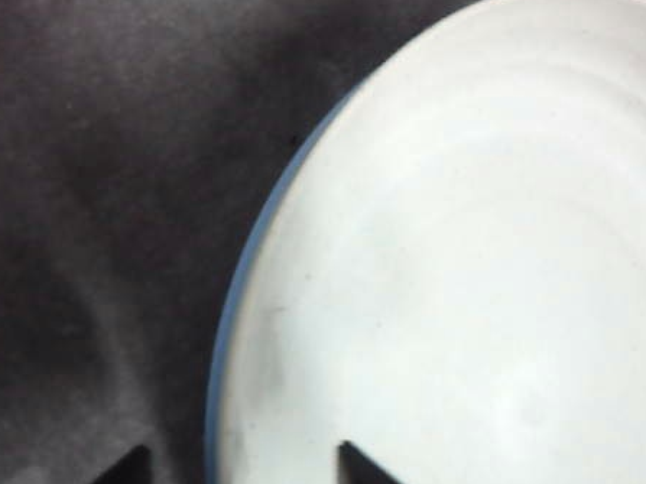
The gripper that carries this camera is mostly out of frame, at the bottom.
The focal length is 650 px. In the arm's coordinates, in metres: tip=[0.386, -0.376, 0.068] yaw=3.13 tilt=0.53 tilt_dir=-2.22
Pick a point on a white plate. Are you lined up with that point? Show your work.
White plate: at (464, 298)
Where the gripper would land: (230, 452)
Offset right in the picture ≈ 0.070 m
Offset up in the picture ≈ 0.034 m
Picture right, in the arm's axes = (cos(yaw), sin(yaw)) = (cos(3.13), sin(3.13)) = (-1.000, 0.012)
Picture up, in the arm's axes = (-sin(yaw), cos(yaw)) = (-0.012, -1.000)
Move = offset right × picture right + offset up × picture up = 0.070 × (-1.000, 0.012) + 0.034 × (-0.012, -1.000) = (-0.070, -0.033) m
New position = tip + move = (0.386, -0.376) + (-0.070, -0.033) = (0.316, -0.409) m
Distance to move = √((-0.070)² + (-0.033)²) = 0.077 m
Lined up (within 0.02 m)? 0.077 ≥ 0.02, so no
